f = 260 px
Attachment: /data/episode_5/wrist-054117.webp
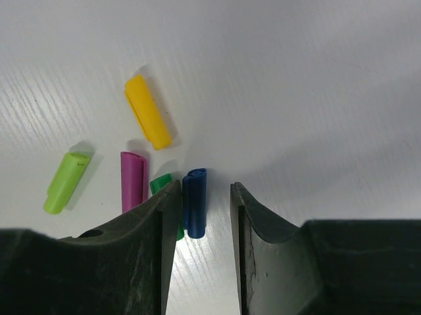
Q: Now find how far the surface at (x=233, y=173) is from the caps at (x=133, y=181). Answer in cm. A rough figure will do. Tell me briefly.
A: Approximately 6 cm.
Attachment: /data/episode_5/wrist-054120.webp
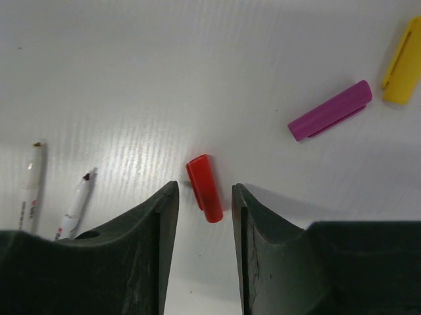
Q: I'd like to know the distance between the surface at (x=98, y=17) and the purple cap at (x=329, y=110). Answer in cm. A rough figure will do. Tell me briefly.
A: Straight line: 13 cm.
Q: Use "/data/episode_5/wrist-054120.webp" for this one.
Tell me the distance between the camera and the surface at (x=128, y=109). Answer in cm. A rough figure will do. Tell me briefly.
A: Roughly 15 cm from the viewpoint.
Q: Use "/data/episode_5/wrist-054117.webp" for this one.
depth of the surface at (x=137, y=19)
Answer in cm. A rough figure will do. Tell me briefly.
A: I'd say 14 cm.
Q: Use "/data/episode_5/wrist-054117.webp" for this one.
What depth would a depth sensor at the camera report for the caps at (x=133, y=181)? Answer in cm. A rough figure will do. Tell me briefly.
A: The camera is 15 cm from the caps at (x=133, y=181).
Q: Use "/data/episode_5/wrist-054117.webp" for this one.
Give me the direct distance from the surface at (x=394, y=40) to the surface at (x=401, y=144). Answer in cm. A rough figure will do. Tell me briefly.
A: approx 6 cm
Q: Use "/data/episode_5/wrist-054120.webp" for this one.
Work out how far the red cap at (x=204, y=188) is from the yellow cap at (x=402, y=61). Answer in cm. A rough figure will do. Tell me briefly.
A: It's about 12 cm.
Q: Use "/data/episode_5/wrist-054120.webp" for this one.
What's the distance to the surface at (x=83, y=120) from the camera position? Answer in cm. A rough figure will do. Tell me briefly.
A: Roughly 15 cm.
